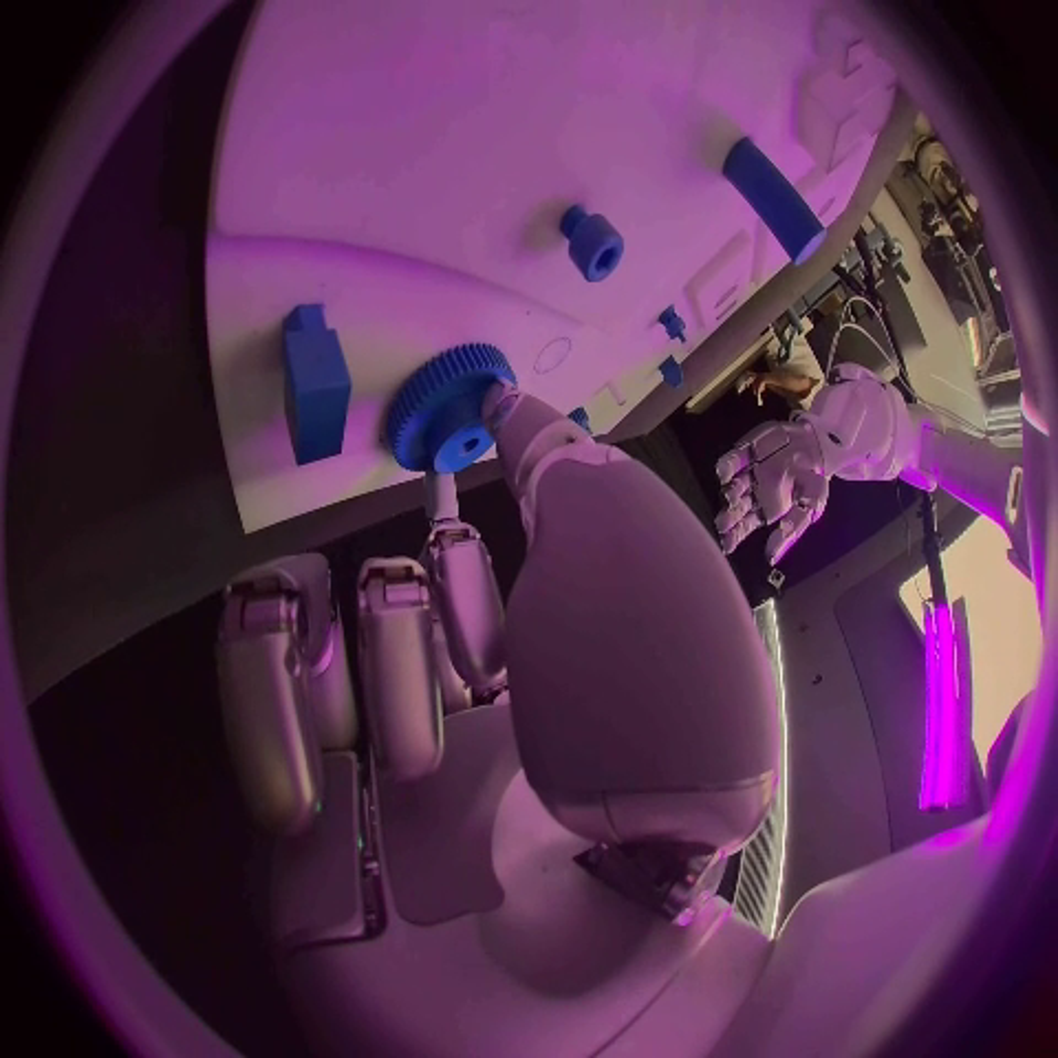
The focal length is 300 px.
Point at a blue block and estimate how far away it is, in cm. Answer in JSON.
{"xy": [314, 378], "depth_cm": 4.9}
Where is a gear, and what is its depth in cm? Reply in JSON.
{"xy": [448, 408], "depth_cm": 11.1}
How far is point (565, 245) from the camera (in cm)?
7.2
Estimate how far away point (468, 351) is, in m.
0.103
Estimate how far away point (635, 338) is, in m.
0.182
